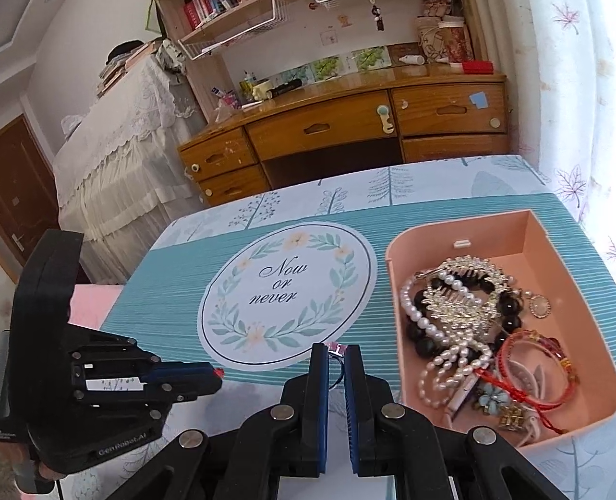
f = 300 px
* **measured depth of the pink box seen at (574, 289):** 13.3 centimeters
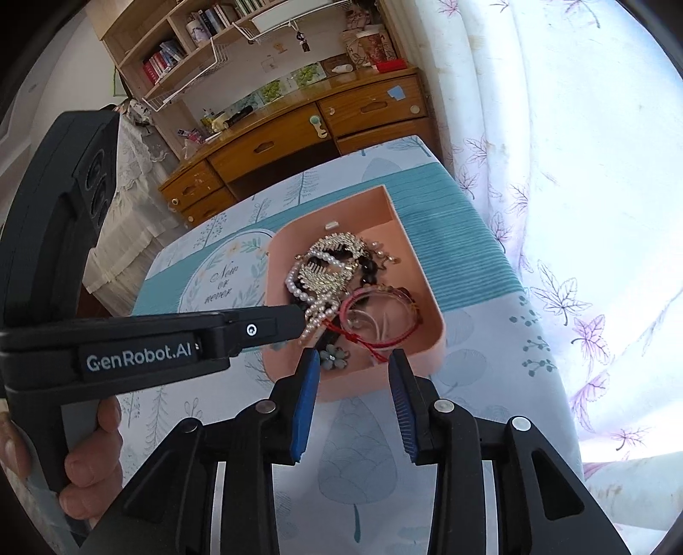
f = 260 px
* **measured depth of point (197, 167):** 85.9 centimeters
